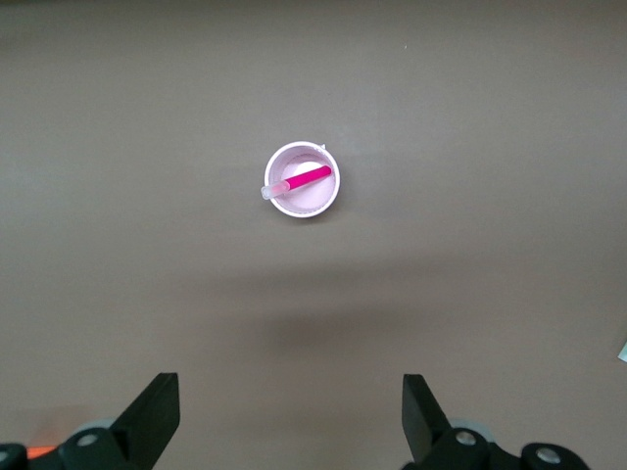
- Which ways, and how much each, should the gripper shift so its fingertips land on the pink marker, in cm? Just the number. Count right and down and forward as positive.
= -3.2, -9.9, +29.7
